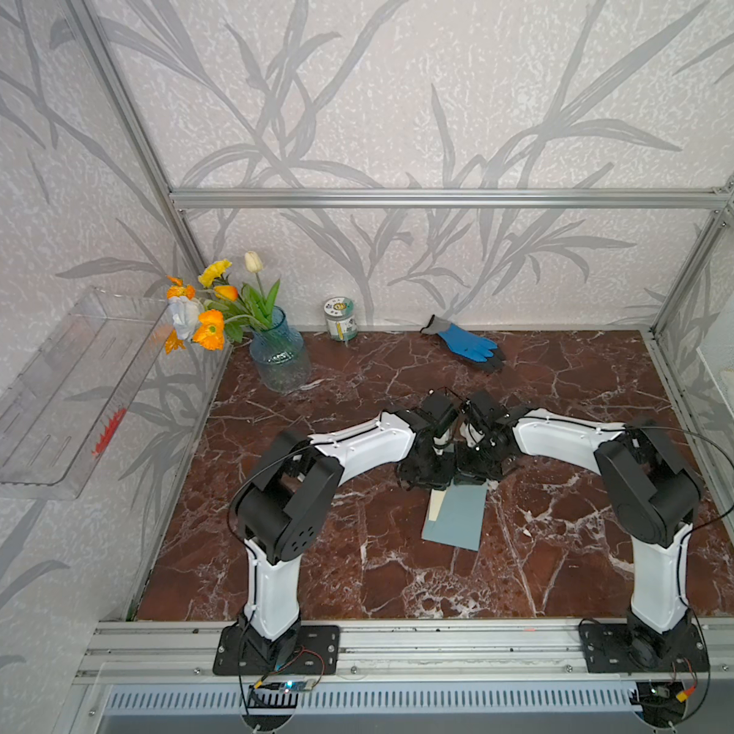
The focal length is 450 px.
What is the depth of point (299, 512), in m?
0.495
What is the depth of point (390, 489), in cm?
93.9
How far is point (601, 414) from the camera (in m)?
1.058
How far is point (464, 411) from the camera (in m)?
0.828
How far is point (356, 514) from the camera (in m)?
0.908
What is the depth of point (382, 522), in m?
0.898
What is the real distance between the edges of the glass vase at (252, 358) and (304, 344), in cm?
11.7
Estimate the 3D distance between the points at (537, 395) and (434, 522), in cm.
40.2
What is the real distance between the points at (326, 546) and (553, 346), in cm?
74.9
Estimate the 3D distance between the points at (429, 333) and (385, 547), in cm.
56.8
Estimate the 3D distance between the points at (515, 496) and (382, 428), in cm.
42.3
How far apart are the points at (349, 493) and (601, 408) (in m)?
0.614
